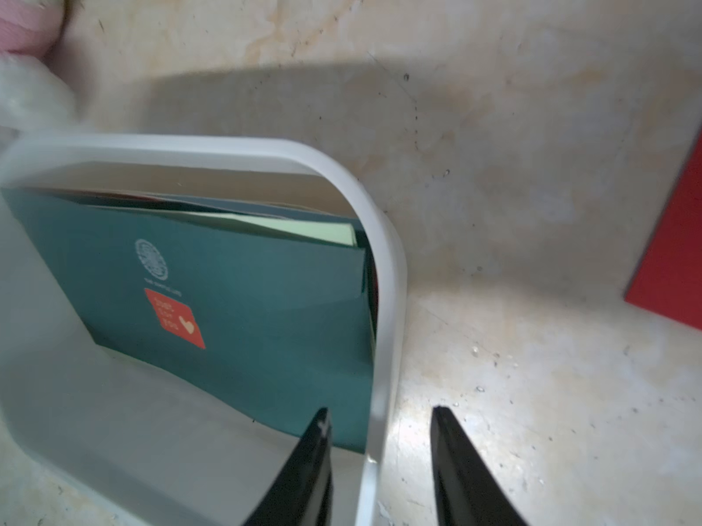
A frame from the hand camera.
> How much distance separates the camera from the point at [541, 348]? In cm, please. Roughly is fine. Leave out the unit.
13
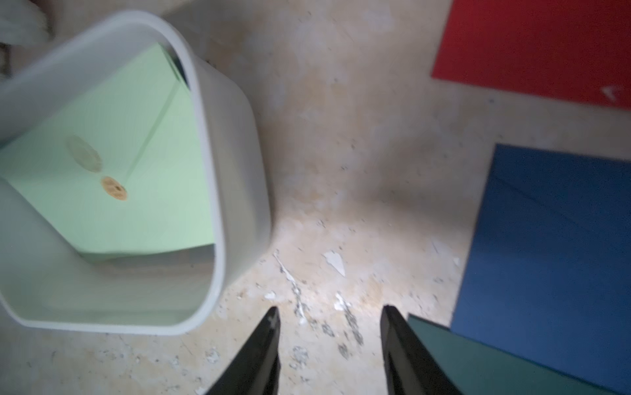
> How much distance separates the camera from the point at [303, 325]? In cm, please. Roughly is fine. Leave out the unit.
17
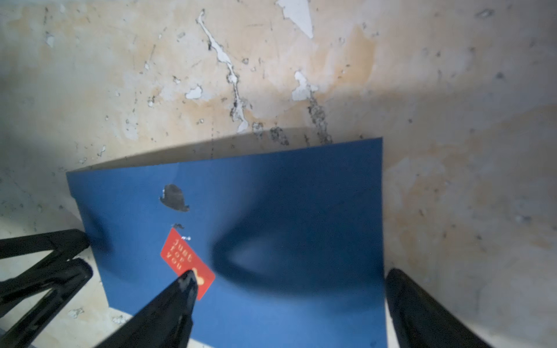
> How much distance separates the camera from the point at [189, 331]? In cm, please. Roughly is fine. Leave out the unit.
10
